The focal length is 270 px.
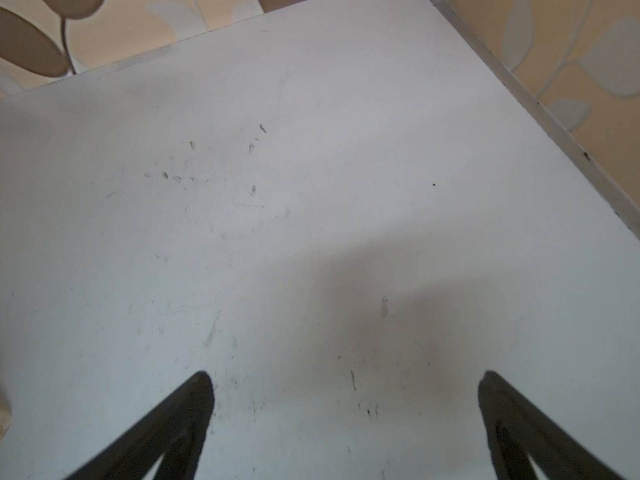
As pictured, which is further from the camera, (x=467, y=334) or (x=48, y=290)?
(x=48, y=290)

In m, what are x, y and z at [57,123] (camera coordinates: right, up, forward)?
(-0.303, 0.127, 0.335)

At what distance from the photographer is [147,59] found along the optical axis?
1.202 ft

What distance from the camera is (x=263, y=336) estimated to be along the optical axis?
184 mm

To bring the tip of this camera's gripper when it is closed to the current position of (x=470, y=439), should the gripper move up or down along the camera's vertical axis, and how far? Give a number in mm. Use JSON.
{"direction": "down", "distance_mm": 50}

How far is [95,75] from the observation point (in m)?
0.368

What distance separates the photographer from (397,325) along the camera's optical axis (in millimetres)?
170

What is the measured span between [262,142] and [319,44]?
5.89 inches

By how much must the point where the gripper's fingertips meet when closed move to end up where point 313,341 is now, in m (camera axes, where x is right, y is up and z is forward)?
(-0.011, -0.012, 0.081)

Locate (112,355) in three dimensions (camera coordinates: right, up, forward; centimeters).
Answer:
(-14.2, -7.4, 19.8)

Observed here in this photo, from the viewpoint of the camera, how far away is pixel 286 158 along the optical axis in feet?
0.808

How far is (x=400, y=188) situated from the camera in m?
0.211

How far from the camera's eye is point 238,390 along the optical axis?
6.81 inches

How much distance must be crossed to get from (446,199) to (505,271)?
64 mm

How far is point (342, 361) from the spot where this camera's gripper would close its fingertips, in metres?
0.076

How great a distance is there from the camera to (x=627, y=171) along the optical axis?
0.595 feet

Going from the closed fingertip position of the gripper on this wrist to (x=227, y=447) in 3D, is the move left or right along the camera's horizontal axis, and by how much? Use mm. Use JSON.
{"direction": "left", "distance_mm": 61}

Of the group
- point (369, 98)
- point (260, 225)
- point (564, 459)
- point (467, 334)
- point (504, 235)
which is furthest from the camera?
point (369, 98)

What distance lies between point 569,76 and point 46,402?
1.460ft

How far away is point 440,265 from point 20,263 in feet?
1.127

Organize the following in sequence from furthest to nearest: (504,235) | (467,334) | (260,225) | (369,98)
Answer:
(369,98) → (260,225) → (504,235) → (467,334)

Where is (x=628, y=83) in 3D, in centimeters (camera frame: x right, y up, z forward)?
(21.5, 10.2, 16.9)

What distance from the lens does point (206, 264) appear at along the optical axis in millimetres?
215

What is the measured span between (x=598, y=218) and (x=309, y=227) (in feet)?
0.691

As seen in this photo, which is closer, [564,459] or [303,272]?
[564,459]

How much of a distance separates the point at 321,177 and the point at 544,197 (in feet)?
0.569

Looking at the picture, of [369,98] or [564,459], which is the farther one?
[369,98]
